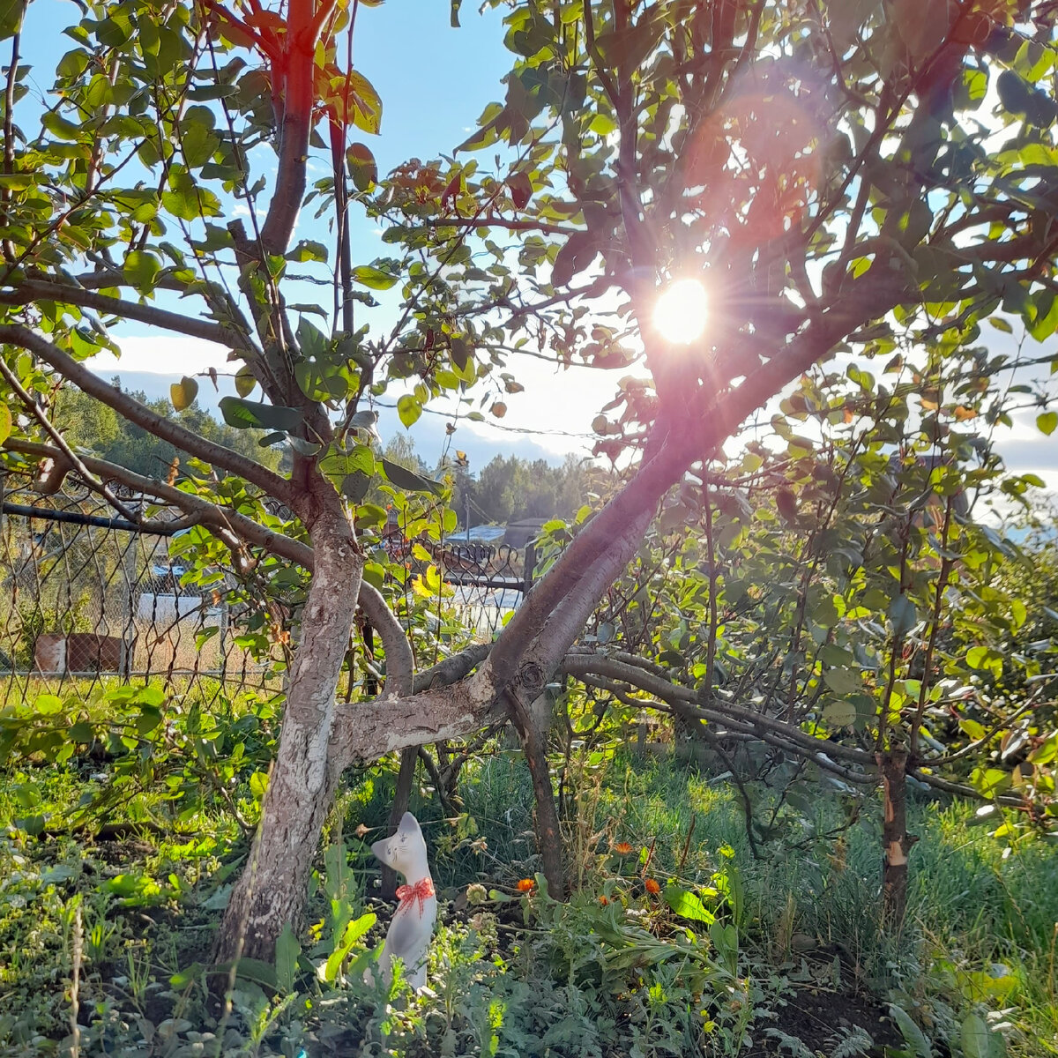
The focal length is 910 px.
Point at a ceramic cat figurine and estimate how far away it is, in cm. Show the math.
Location: (411, 903)
Edges: (408, 811), (414, 989)
Apparent size = √((414 − 408)² + (989 − 811)²) = 178 px
Actual size ≈ 26.7 cm
Depth = focal length × actual size / apparent size = 910 × 26.7 / 178 = 136.5 cm
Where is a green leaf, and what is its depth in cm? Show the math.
Location: (258, 414)
Edges: (220, 408), (301, 422)
Apparent size = √((301 − 220)² + (422 − 408)²) = 82 px
Actual size ≈ 8.8 cm
Depth = focal length × actual size / apparent size = 910 × 8.8 / 82 = 97.7 cm
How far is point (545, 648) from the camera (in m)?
1.430
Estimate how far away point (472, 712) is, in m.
1.397
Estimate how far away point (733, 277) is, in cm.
105.6
